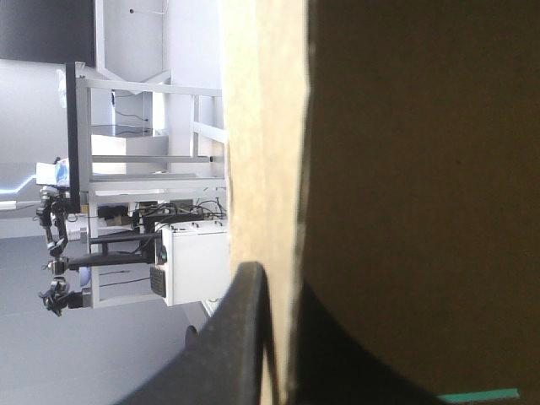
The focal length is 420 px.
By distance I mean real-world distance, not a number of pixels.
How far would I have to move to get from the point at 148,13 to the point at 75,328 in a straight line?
about 2706 millimetres
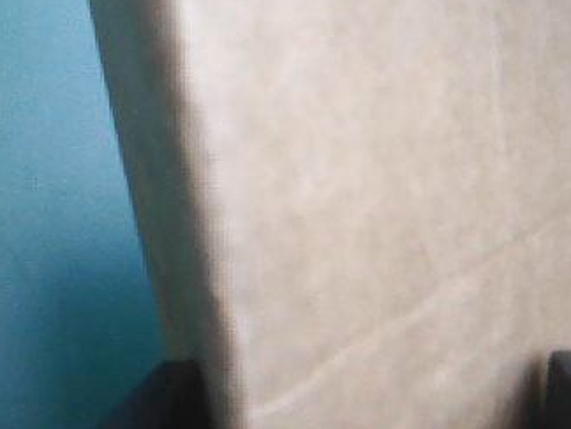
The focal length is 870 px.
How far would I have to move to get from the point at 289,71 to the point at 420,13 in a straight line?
about 23 millimetres
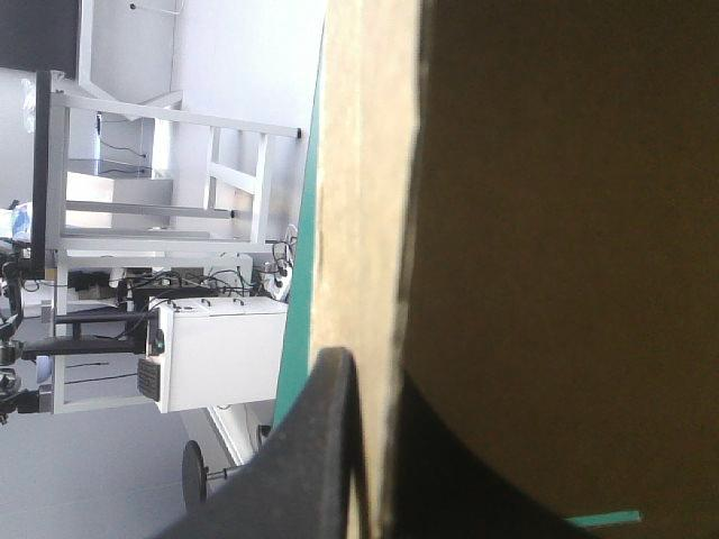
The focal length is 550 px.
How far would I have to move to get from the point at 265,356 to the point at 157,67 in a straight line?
about 2509 millimetres
